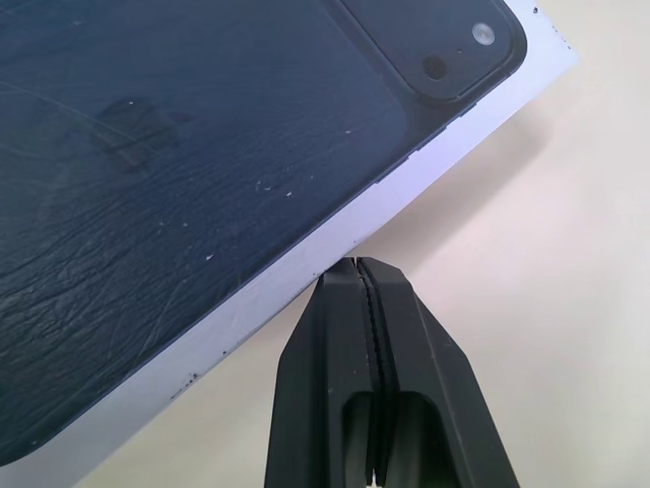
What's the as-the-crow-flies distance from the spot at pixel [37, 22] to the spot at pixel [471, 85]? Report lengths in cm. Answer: 10.5 centimeters or so.
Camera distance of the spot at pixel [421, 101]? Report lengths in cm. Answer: 10.3 centimeters from the camera.
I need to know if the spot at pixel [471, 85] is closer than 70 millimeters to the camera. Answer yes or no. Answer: no
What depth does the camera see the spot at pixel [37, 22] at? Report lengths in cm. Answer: 8.8 centimeters.
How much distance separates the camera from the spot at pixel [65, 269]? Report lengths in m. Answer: Approximately 0.080 meters.
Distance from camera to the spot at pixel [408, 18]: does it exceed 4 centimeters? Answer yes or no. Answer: yes
